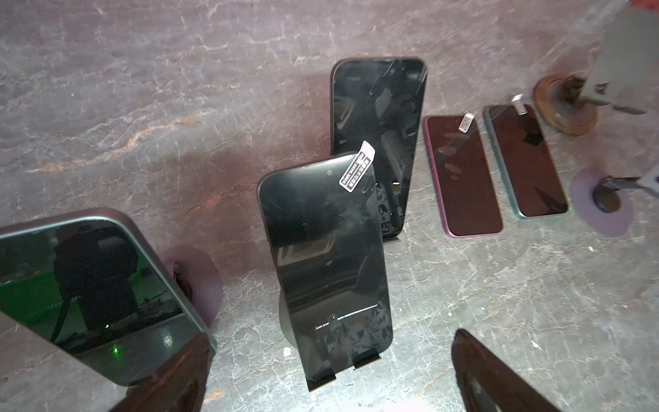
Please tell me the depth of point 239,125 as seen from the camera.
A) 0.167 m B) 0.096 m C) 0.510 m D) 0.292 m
D
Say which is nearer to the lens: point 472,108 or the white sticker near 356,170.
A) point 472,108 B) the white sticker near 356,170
B
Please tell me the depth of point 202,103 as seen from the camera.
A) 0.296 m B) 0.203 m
A
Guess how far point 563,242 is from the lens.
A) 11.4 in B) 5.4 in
A
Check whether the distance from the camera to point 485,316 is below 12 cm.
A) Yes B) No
B
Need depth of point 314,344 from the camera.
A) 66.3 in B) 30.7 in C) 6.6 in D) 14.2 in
C
